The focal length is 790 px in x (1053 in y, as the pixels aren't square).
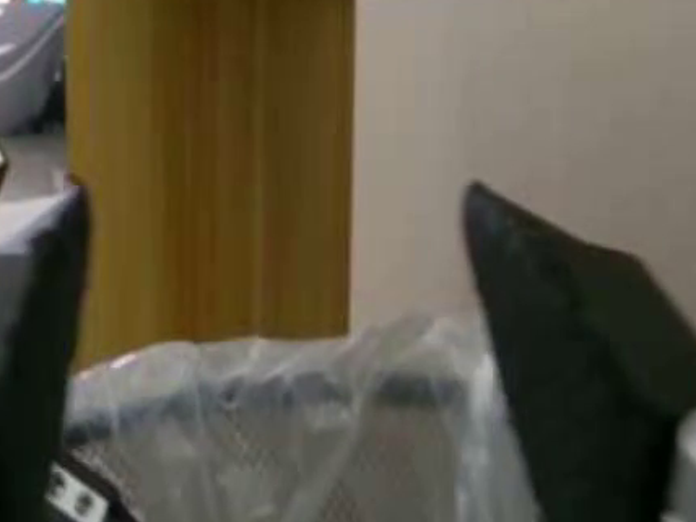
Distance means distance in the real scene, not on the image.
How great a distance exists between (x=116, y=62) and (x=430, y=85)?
24.07 inches

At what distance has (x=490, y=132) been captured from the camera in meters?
1.09

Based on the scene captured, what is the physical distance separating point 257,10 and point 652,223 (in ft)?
1.75

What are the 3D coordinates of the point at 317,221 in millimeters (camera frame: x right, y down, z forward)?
(-33, -32, 831)

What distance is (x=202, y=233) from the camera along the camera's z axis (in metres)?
0.69

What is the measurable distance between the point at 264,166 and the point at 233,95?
6.8 cm

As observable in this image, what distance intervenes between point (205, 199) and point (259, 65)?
113 mm

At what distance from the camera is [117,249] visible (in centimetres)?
61.4

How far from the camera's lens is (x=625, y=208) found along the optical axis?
100.6 cm

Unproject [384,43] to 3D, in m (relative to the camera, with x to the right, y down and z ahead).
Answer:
(0.050, -0.237, 1.152)

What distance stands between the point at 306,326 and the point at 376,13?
1.448 feet

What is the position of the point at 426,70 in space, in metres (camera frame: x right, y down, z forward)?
(0.107, -0.201, 1.123)

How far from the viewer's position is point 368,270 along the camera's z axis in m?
1.21

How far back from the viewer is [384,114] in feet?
3.85

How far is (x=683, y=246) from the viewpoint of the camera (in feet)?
3.21

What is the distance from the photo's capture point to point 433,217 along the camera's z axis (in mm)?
1152

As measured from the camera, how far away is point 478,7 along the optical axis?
1059mm
